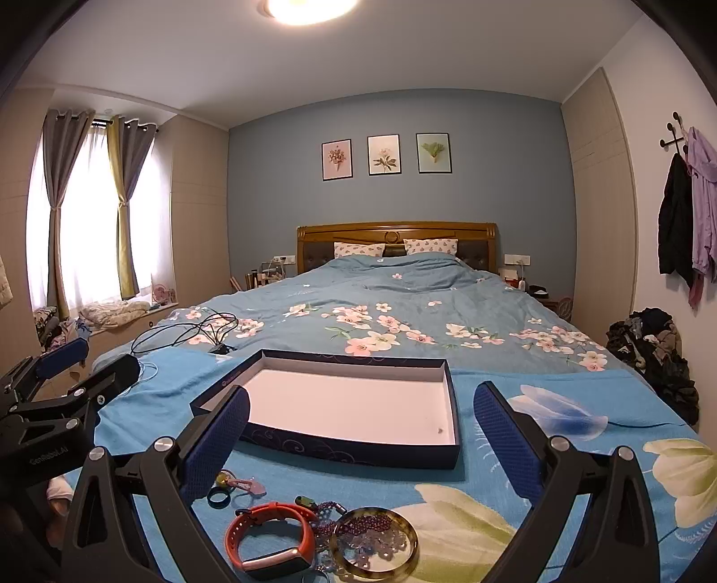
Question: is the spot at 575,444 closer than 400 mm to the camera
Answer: yes

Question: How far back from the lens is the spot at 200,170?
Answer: Somewhere near 221.9 cm.

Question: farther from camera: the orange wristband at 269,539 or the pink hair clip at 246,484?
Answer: My answer is the pink hair clip.

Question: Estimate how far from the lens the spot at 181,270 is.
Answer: Maybe 218.9 cm.

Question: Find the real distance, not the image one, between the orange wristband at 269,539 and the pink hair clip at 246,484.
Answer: Roughly 6.5 cm in a straight line.

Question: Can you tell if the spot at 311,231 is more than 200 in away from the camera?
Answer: no

